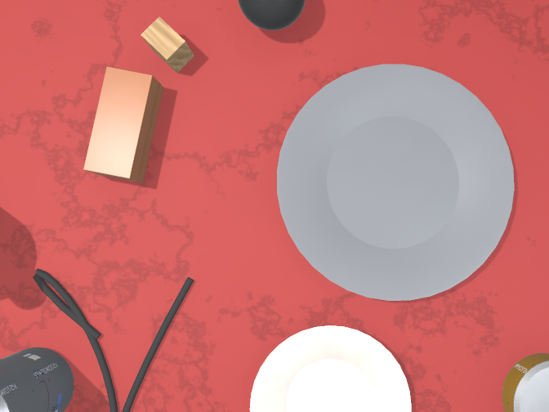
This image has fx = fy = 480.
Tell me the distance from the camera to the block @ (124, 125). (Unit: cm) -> I'd say 46.6 centimeters.
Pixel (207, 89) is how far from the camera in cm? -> Somewhere near 50.2 centimeters.
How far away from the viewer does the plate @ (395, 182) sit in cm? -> 47.9 centimeters.
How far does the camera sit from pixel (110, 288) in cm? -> I'd say 49.4 centimeters.
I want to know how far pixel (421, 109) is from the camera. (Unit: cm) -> It's roughly 47.9 centimeters from the lens.
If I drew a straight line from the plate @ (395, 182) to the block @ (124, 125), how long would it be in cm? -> About 26.9 centimeters.
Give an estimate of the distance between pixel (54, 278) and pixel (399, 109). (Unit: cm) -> It comes to 38.5 centimeters.
